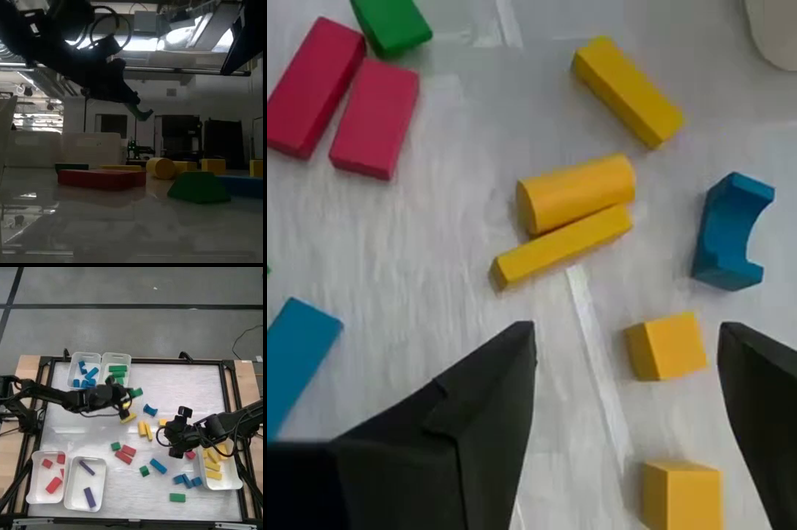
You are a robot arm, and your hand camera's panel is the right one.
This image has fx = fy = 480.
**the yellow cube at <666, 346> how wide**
39 millimetres.

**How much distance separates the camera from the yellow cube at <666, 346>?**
241 millimetres.

